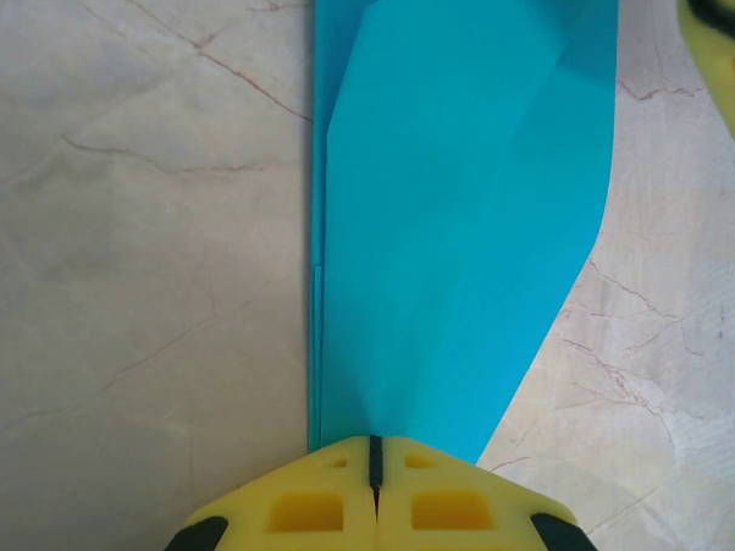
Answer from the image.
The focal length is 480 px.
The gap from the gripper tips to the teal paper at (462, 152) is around 65 mm.
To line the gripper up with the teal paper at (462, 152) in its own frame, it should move 18 mm to the right and 53 mm up.
